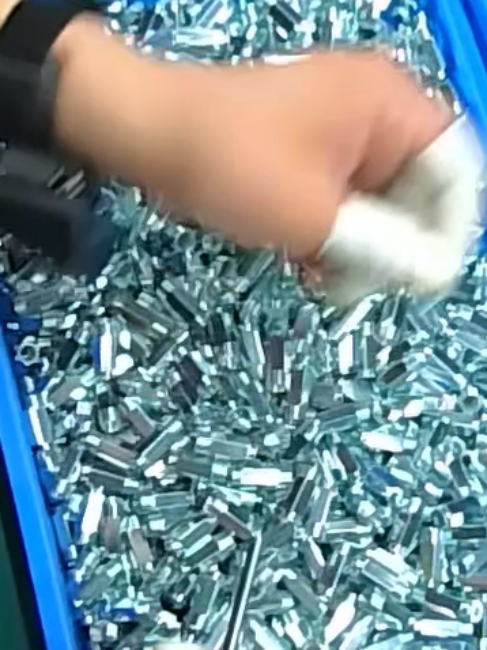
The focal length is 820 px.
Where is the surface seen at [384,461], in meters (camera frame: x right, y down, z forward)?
(0.066, 0.065, 0.384)

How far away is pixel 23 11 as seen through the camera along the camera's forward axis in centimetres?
31.3

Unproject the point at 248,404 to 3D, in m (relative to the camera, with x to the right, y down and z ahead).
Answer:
(0.002, 0.038, 0.380)

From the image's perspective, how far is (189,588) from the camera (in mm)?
365

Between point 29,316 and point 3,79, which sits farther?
point 29,316

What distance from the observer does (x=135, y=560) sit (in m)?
0.37

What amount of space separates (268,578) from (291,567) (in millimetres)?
15

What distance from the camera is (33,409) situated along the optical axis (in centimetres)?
38.3

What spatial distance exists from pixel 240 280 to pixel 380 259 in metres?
0.12

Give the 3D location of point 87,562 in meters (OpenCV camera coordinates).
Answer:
(-0.073, 0.111, 0.371)

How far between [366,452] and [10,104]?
0.692ft

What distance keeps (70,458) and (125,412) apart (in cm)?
3.5

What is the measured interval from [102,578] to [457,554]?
16.6cm

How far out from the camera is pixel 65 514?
379mm

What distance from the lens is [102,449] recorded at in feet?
1.25

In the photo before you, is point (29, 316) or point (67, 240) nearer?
point (67, 240)

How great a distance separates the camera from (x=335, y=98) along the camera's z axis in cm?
28.9

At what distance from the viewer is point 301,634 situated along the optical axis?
370 millimetres

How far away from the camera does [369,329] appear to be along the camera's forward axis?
1.333ft

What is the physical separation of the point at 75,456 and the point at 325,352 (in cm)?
13.1
